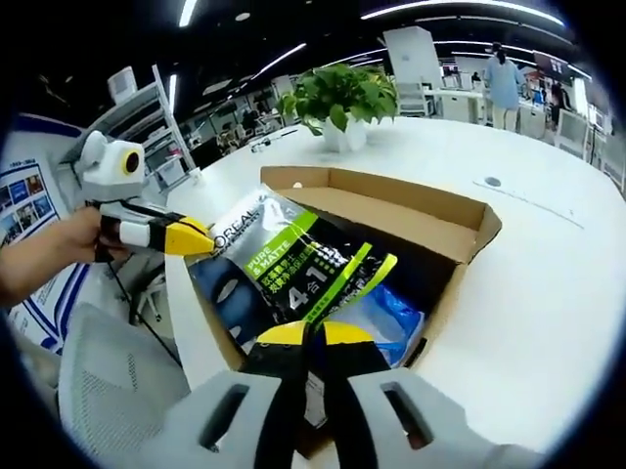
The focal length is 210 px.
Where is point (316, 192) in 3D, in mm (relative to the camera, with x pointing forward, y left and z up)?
(326, -4, 61)

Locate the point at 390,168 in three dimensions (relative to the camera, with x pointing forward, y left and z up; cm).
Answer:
(44.8, -18.1, 14.8)

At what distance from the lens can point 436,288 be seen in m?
0.136

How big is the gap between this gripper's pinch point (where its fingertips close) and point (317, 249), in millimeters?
50

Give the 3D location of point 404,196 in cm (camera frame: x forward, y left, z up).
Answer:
(28.9, -13.7, 5.2)

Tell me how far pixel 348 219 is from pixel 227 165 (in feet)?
3.624

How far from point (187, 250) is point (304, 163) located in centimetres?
54.1

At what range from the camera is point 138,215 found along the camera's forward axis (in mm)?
144

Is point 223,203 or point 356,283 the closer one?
point 356,283

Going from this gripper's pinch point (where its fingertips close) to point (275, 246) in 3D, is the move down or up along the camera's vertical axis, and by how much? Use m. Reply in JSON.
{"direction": "up", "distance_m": 0.043}

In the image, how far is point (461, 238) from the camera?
16.8 cm

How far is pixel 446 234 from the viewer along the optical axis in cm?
17.6

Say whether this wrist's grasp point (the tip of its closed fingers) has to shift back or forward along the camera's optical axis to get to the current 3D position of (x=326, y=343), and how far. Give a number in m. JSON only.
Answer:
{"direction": "back", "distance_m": 0.046}

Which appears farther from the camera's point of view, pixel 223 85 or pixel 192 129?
pixel 192 129

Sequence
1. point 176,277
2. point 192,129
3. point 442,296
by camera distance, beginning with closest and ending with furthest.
point 442,296 → point 176,277 → point 192,129

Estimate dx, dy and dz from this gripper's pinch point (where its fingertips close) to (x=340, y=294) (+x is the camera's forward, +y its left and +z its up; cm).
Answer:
(0.8, -0.7, 1.2)

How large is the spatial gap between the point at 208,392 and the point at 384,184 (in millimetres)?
330

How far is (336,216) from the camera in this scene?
0.653ft

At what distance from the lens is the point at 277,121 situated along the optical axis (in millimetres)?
4680

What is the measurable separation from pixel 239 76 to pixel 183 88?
5.723 ft

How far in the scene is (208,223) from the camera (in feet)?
1.688

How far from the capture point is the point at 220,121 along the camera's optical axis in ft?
16.738

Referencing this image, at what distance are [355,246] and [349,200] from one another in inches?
6.27

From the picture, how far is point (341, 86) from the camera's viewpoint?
0.456 metres

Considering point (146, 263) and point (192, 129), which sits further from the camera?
point (192, 129)

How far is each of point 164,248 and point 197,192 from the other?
2.718ft

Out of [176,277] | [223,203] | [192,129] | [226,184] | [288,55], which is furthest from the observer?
[192,129]
